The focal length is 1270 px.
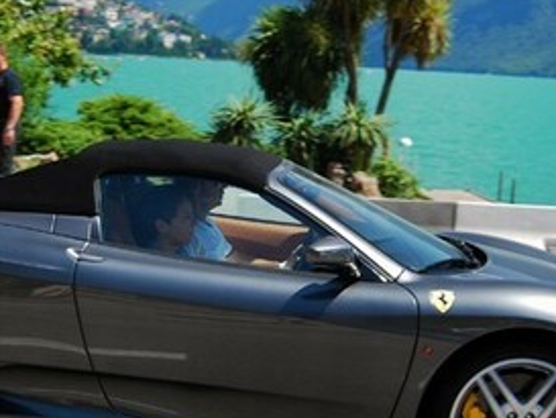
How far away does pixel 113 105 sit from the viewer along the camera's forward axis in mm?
20351

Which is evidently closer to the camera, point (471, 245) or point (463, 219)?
point (471, 245)

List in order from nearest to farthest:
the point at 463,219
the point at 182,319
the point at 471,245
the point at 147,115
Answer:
the point at 182,319
the point at 471,245
the point at 463,219
the point at 147,115

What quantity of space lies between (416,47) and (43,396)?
1804 cm

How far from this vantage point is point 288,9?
23.5m

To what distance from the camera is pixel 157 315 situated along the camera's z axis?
16.0 feet

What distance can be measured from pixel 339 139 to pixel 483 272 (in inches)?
572

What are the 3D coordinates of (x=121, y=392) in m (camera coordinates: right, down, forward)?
(-0.61, 0.71, 4.91)

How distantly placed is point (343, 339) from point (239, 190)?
762mm

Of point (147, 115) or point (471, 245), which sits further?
point (147, 115)

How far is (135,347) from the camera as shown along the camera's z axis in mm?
4885

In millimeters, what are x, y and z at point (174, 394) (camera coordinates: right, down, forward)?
(-403, 720, 4911)

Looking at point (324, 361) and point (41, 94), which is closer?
point (324, 361)

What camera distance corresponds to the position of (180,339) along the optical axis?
487 centimetres

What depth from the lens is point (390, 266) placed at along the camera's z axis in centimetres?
505

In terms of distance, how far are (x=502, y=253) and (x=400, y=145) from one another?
1754 cm

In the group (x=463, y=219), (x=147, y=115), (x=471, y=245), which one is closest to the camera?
(x=471, y=245)

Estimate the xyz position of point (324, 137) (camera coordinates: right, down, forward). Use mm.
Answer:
(725, -1112, 19923)

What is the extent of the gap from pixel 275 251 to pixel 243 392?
604mm

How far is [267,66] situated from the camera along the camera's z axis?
23.1 metres

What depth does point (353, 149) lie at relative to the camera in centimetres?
1972

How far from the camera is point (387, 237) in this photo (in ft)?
17.5

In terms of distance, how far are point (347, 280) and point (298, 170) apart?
93cm
